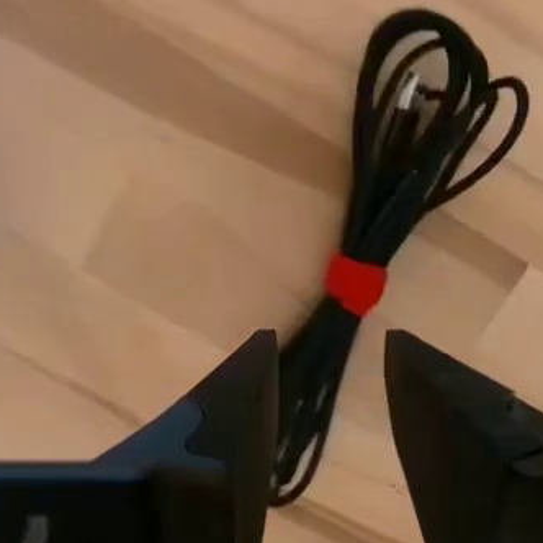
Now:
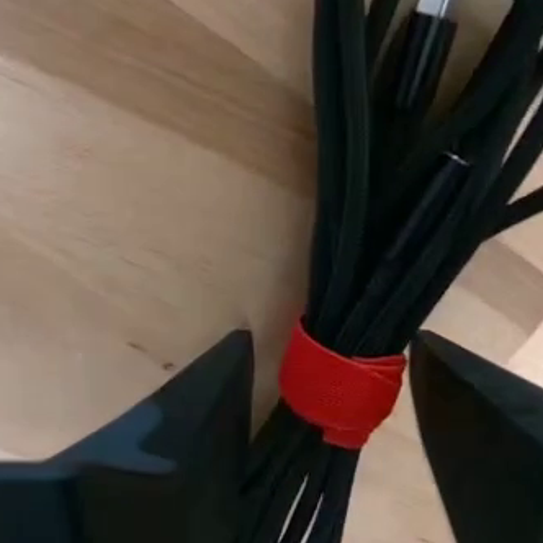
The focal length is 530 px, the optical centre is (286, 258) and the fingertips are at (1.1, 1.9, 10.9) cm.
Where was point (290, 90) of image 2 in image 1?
[340, 149]
